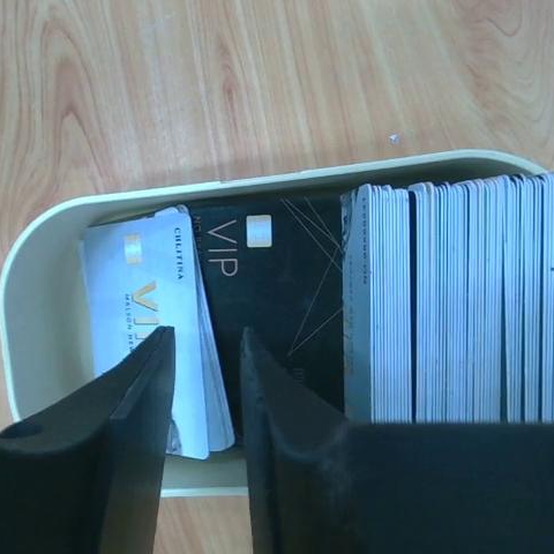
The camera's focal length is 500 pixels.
You're trying to reach the white credit card seen at 137,253. Move left or right? left
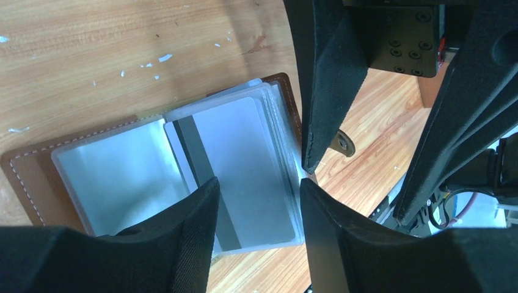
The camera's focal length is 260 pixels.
You're trying to reach the card holder seen at 31,171. Move left or right? left
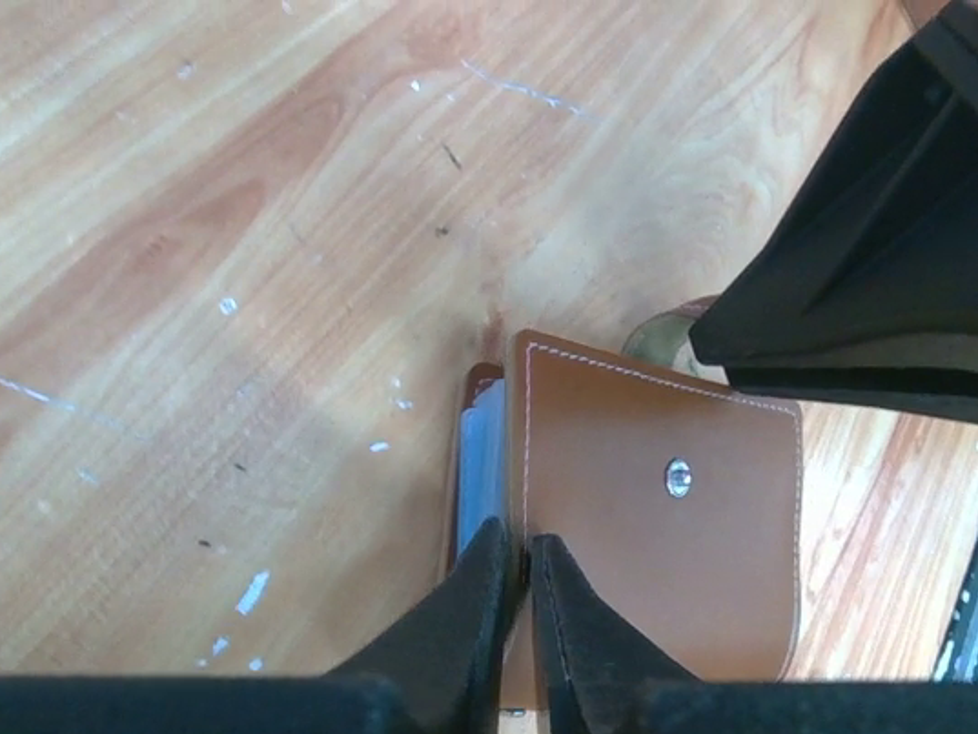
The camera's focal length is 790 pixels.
You're trying to reach the wallet seen at 652,459. Move left or right? right
